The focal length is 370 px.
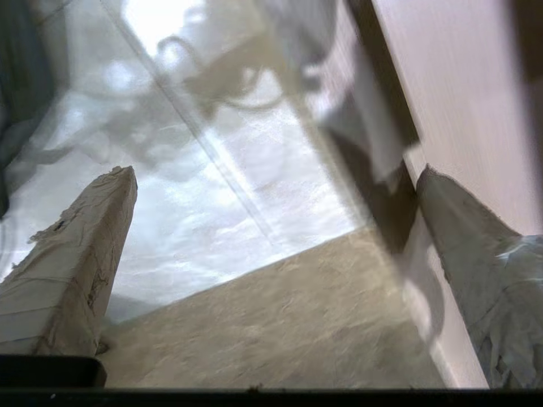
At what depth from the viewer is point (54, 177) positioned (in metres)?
0.597

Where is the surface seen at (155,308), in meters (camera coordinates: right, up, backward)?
(-0.267, -0.244, -0.819)

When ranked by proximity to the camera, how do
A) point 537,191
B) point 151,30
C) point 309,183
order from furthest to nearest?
point 309,183 → point 151,30 → point 537,191

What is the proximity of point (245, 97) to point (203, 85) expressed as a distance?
2.53 inches

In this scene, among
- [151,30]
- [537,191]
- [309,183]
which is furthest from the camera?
[309,183]

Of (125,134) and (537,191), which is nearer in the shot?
(537,191)

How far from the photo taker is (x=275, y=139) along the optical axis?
0.590 meters

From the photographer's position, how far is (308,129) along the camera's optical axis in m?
0.587

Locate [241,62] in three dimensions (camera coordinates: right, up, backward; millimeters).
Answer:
(-43, 202, -520)

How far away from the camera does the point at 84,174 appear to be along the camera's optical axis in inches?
23.82

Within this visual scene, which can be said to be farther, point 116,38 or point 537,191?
point 116,38

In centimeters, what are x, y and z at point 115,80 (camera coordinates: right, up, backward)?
(-23.5, 18.5, -53.1)

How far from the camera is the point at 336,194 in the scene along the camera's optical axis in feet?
2.155

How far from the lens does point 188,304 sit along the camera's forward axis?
30.90 inches

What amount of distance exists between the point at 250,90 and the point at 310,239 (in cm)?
31.2

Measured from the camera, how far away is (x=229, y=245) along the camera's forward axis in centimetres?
72.7

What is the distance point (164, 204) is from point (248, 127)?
22.5 cm

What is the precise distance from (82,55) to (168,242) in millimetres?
369

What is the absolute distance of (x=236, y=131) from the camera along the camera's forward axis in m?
0.581

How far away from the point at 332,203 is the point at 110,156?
395mm

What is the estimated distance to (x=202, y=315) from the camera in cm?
76.2

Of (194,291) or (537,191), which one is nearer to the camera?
(537,191)

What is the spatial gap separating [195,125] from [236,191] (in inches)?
5.50
